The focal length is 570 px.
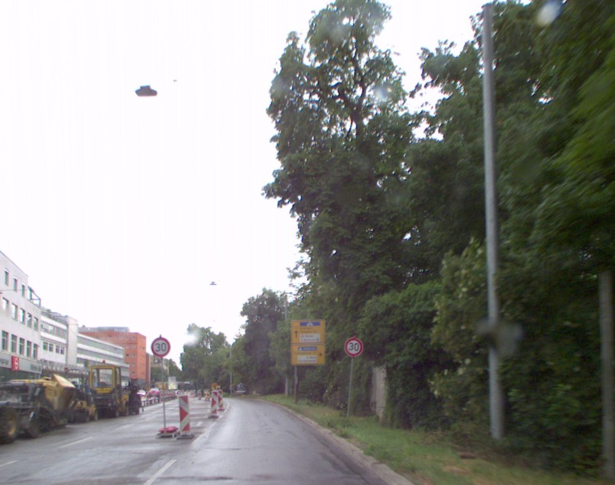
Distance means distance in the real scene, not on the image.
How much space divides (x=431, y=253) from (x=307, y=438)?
1101cm

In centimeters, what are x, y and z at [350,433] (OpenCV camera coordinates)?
(112, 486, 1418)

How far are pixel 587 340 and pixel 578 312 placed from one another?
0.89 m

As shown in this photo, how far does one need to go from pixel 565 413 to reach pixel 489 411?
64.8 inches

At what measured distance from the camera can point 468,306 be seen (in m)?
14.3

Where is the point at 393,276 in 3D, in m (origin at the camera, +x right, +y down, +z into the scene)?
(4.11, 1.79, 28.70)

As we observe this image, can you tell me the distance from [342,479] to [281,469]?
1.36 meters

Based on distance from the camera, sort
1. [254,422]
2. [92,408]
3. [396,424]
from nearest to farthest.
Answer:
[396,424] → [254,422] → [92,408]

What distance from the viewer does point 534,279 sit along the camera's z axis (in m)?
14.1

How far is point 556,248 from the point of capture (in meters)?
12.6

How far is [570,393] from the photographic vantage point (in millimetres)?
13021

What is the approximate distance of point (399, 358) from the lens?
55.4 ft

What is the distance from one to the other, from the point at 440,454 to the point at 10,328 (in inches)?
2675

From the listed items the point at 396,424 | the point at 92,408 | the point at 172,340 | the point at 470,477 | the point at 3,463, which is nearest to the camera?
the point at 470,477

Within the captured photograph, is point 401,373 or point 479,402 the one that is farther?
point 401,373

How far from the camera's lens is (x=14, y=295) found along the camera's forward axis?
68545mm

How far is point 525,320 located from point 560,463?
11.0ft

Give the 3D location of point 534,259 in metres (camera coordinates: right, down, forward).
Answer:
(4.29, 0.40, 11.47)

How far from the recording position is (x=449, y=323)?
1450 cm

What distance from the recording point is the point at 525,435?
12.8 m

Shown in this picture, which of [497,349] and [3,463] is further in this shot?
[497,349]

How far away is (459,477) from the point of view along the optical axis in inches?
316

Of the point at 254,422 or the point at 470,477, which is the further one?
the point at 254,422
